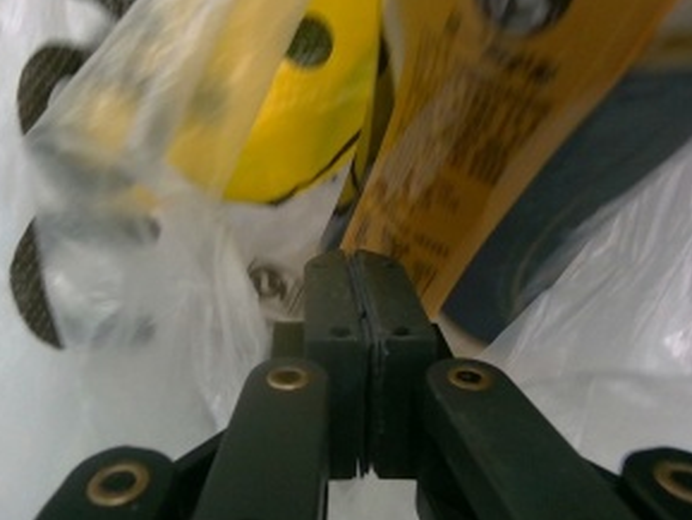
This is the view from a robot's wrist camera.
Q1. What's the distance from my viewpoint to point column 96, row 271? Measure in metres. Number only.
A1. 0.164

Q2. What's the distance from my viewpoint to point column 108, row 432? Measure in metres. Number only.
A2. 0.159

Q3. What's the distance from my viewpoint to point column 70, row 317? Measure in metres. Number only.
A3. 0.163

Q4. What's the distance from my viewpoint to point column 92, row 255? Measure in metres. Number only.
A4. 0.164

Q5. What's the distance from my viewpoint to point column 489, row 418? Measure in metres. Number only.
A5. 0.063

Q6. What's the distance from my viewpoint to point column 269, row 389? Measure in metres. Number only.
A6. 0.066

